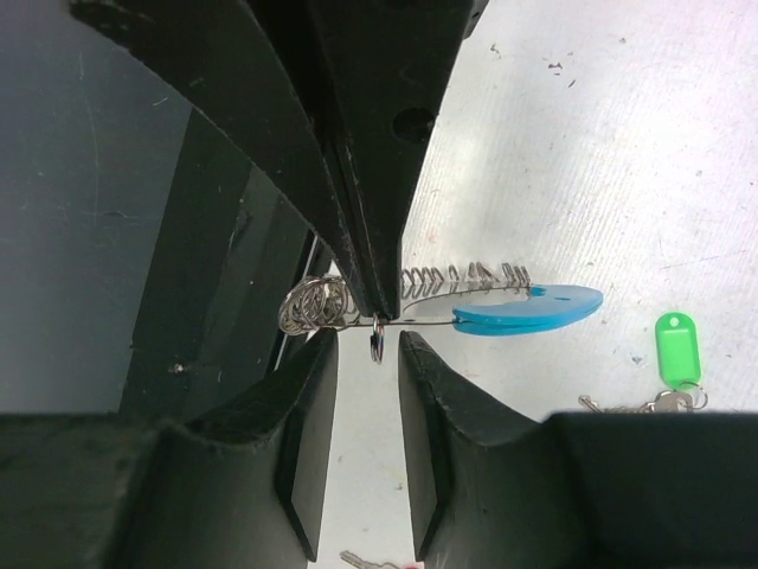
Compared with the fingertips, the green-tagged key at (678, 352) sits off to the side by 19.4 centimeters to the right.
The remaining forward travel before the fingers are even with the green-tagged key at (678, 352) is 7.3 centimeters.
